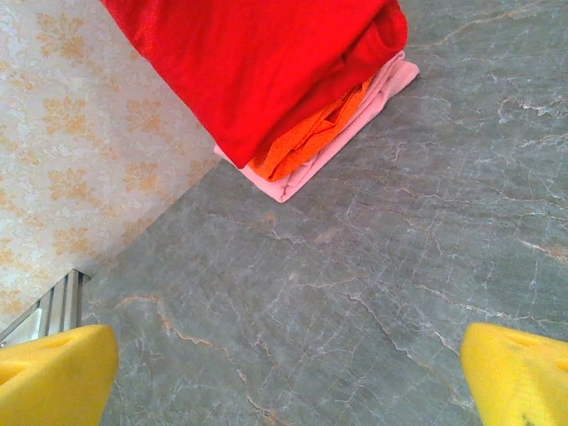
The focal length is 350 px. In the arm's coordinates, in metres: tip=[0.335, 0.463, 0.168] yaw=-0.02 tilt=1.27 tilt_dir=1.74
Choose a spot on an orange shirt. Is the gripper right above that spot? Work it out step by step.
Orange shirt: pixel (306, 142)
Where the gripper would land: below the image
Offset right in the image ≈ -0.039 m
Offset up in the image ≈ 0.239 m
Image right, in the arm's axes = (cos(yaw), sin(yaw)) = (cos(-0.02), sin(-0.02)) = (1.000, -0.020)
Image up, in the arm's axes = (-sin(yaw), cos(yaw)) = (0.020, 1.000)
Move = offset right × image right + offset up × image up = -0.039 × (1.000, -0.020) + 0.239 × (0.020, 1.000) = (-0.034, 0.240) m
New position = tip + move = (0.335, 0.463) + (-0.034, 0.240) = (0.301, 0.703) m
Distance to move = √((-0.034)² + 0.240²) = 0.242 m
Lined up (within 0.02 m)? 0.242 ≥ 0.02, so no
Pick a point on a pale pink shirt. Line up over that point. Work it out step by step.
Pale pink shirt: pixel (377, 93)
Where the gripper would land: below the image
Offset right in the image ≈ 0.036 m
Offset up in the image ≈ 0.282 m
Image right, in the arm's axes = (cos(yaw), sin(yaw)) = (cos(-0.02), sin(-0.02)) = (1.000, -0.020)
Image up, in the arm's axes = (-sin(yaw), cos(yaw)) = (0.020, 1.000)
Move = offset right × image right + offset up × image up = 0.036 × (1.000, -0.020) + 0.282 × (0.020, 1.000) = (0.042, 0.281) m
New position = tip + move = (0.335, 0.463) + (0.042, 0.281) = (0.377, 0.744) m
Distance to move = √(0.042² + 0.281²) = 0.284 m
Lined up before moving (within 0.02 m)? 0.284 ≥ 0.02, so no
